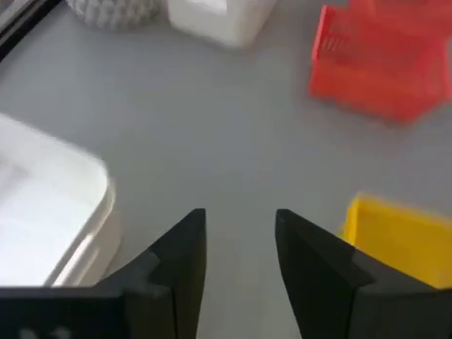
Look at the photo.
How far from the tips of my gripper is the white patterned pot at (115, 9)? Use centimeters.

About 38.4 centimeters straight-line.

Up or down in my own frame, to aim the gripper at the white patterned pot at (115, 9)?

It's up.

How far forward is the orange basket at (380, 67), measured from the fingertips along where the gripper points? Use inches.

Around 13.8 inches to go.

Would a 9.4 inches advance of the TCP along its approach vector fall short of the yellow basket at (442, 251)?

no

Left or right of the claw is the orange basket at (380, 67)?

right

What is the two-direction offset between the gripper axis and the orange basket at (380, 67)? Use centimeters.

The alignment correction needed for the orange basket at (380, 67) in the gripper frame is 21.5 centimeters right and 3.8 centimeters up.

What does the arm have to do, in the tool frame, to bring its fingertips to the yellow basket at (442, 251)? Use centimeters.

Move 19.5 centimeters right, 11.1 centimeters down and 14.2 centimeters forward.

